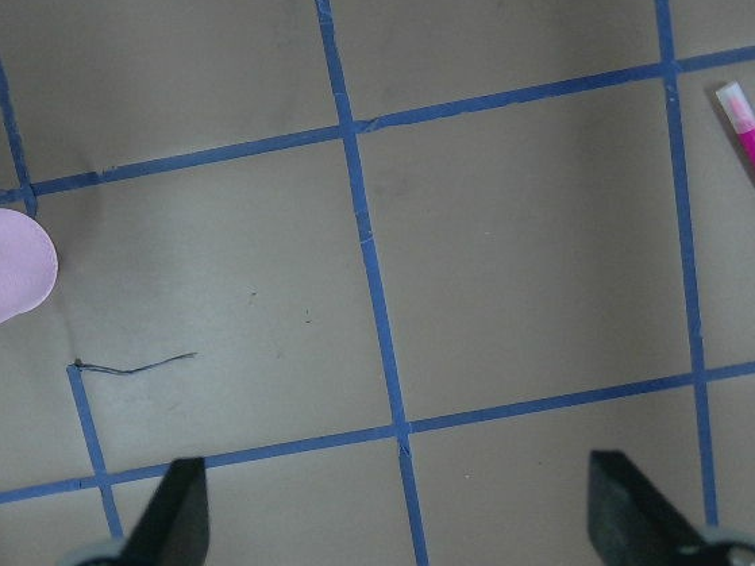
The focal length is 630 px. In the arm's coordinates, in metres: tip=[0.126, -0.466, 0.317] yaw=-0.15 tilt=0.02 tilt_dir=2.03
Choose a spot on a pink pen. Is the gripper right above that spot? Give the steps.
Pink pen: at (730, 96)
Going straight down, the gripper lands at: (369, 278)
Offset right in the picture ~ 0.262 m
Offset up in the picture ~ 0.130 m
Picture right, in the arm's axes = (cos(yaw), sin(yaw)) = (cos(-0.15), sin(-0.15)) = (0.989, -0.149)
Picture up, in the arm's axes = (-sin(yaw), cos(yaw)) = (0.149, 0.989)
Move = offset right * picture right + offset up * picture up = 0.262 * (0.989, -0.149) + 0.130 * (0.149, 0.989) = (0.278, 0.090) m
Goal = tip + move = (0.126, -0.466) + (0.278, 0.090) = (0.404, -0.376) m
Distance to move = sqrt(0.278**2 + 0.090**2) = 0.292 m
Lined up (within 0.02 m)? 0.292 >= 0.02, so no
